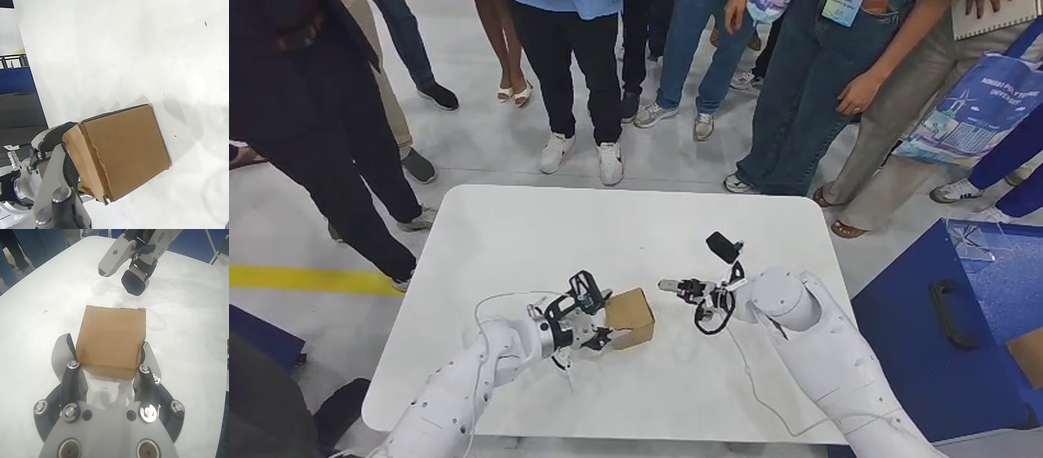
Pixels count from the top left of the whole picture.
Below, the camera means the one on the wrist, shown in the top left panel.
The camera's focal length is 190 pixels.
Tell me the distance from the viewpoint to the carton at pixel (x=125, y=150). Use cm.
18.6

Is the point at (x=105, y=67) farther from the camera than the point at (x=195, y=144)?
yes

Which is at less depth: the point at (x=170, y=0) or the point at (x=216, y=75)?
point at (x=216, y=75)

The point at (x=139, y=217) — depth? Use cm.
31.6

